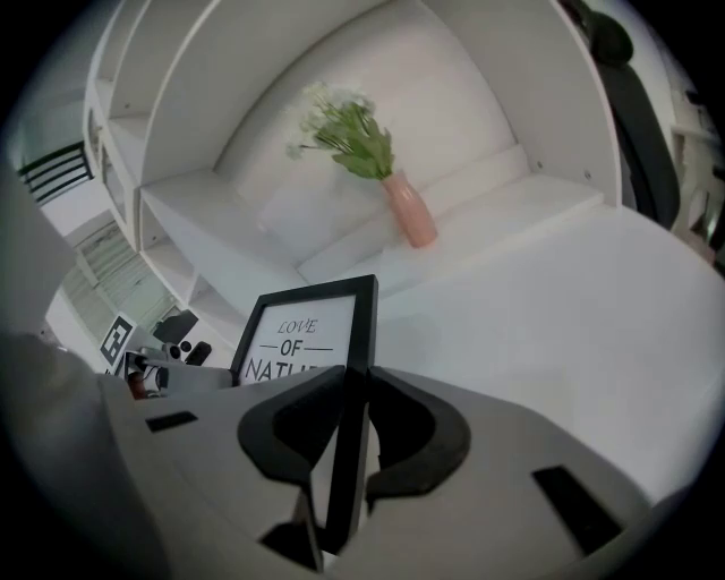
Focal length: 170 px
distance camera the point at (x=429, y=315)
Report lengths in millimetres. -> 193 millimetres
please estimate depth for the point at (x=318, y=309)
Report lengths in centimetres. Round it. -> 14 centimetres
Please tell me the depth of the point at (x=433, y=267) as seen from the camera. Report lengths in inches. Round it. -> 9 inches
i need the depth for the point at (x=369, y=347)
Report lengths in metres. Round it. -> 0.12 metres
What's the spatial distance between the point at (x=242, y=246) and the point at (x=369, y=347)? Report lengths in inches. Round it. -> 18 inches
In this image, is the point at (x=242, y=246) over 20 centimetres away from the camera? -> yes
